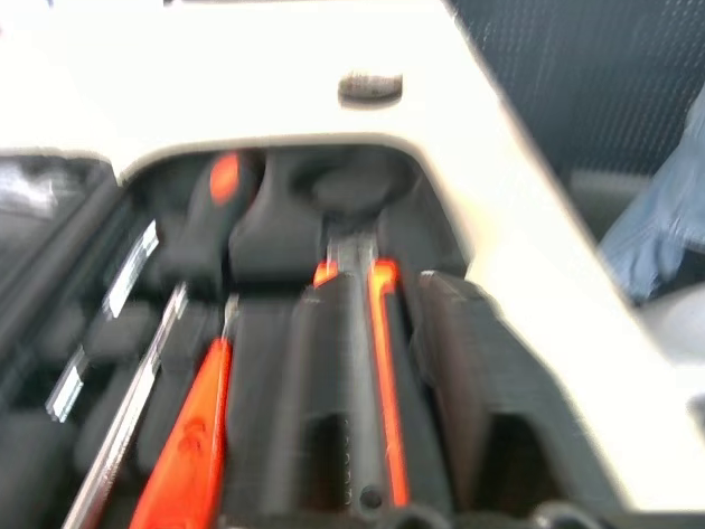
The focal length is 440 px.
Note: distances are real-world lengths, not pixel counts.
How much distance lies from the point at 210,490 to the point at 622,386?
124mm

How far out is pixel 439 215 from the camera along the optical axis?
0.168 meters

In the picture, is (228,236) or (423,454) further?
(228,236)

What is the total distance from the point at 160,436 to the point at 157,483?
1.6cm

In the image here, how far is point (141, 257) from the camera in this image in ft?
0.552

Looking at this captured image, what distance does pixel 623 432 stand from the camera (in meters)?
0.126

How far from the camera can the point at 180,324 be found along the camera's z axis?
135mm

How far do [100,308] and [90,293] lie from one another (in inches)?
0.40

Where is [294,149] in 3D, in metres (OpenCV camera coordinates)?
(-0.028, -0.056, 0.216)

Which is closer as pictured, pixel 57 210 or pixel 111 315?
pixel 111 315

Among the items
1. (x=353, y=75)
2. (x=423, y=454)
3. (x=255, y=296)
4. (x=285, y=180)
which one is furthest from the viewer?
(x=353, y=75)

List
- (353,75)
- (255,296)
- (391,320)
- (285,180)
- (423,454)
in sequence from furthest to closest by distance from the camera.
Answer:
(353,75)
(285,180)
(255,296)
(391,320)
(423,454)

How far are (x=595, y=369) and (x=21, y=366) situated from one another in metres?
0.175

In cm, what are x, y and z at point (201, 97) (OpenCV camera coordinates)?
(-11.7, -13.0, 34.1)

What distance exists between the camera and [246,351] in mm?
126

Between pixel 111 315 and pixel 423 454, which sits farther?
pixel 111 315

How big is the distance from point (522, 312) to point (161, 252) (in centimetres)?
13.9

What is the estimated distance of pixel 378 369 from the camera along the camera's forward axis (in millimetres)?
108

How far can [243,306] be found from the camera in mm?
141

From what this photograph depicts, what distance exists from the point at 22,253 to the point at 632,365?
214mm

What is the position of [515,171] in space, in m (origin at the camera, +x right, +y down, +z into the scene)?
(0.089, -0.051, 0.241)

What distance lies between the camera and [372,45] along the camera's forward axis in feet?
1.440

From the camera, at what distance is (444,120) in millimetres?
297
